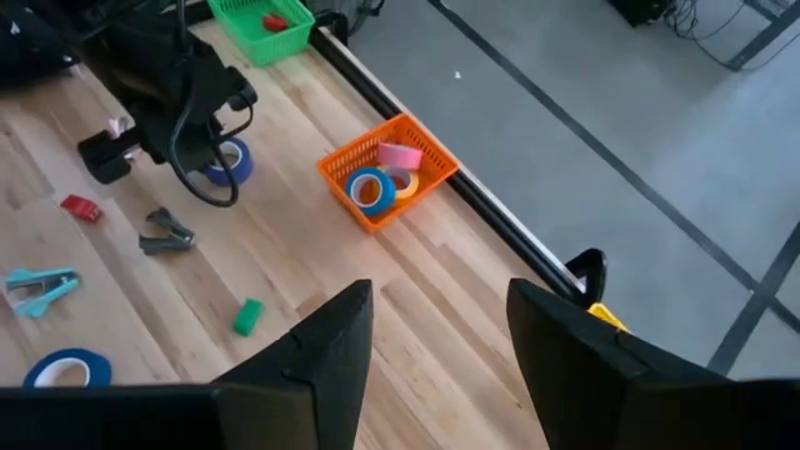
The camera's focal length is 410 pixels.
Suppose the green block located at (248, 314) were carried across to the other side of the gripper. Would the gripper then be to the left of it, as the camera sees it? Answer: Yes.
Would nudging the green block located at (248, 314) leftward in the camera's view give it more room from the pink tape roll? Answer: Yes.
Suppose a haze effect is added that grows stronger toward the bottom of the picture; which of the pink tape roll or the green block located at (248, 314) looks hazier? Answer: The green block.
